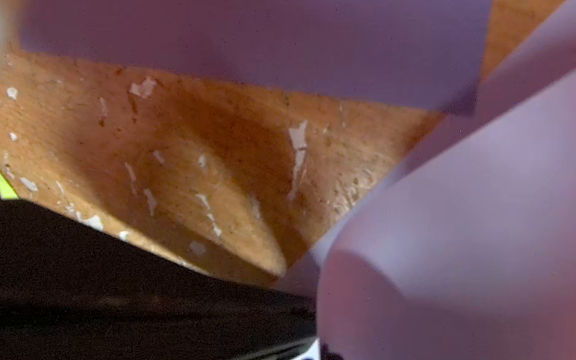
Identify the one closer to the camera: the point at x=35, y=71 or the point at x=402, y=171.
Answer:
point at x=402, y=171
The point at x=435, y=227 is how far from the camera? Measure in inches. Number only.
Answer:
3.6
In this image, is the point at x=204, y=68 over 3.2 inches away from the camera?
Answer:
yep
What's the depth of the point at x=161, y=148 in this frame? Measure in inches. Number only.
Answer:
5.2
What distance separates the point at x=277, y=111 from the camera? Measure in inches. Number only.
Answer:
4.2
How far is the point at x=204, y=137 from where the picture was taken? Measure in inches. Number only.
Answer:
4.8
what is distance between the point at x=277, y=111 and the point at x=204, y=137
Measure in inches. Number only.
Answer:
1.0
